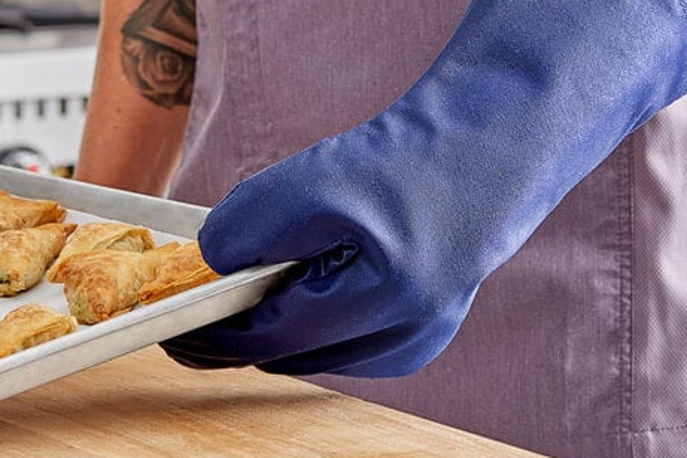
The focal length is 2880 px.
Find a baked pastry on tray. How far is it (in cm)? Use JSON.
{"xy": [108, 281], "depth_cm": 153.7}
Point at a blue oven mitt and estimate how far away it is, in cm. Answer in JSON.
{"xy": [456, 151], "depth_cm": 146.9}
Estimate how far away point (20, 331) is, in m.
1.488
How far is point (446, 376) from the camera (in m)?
1.813
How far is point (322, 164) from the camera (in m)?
1.459
